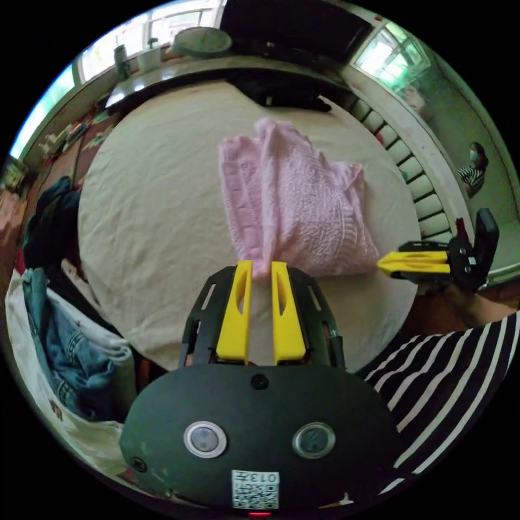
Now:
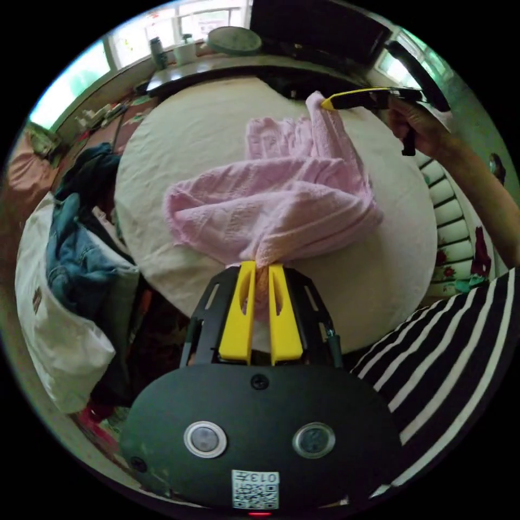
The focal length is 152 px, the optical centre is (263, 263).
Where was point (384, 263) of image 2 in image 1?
[375, 289]
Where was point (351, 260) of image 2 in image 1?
[345, 297]
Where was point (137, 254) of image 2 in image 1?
[121, 327]
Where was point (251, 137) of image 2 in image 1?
[226, 166]
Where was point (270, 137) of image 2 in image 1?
[248, 163]
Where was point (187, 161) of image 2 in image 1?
[153, 206]
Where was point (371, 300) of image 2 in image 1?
[365, 327]
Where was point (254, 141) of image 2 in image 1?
[231, 171]
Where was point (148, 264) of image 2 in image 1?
[137, 338]
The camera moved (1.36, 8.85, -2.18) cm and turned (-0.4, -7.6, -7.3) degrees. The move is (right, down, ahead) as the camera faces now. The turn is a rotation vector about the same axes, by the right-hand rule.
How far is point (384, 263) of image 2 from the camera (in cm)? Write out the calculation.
Match in image 1: (375, 289)
Lens distortion: too large to triangulate
Estimated depth ~ 26.8 cm
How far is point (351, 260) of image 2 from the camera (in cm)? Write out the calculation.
Match in image 1: (345, 297)
Lens distortion: too large to triangulate
Estimated depth ~ 25.8 cm
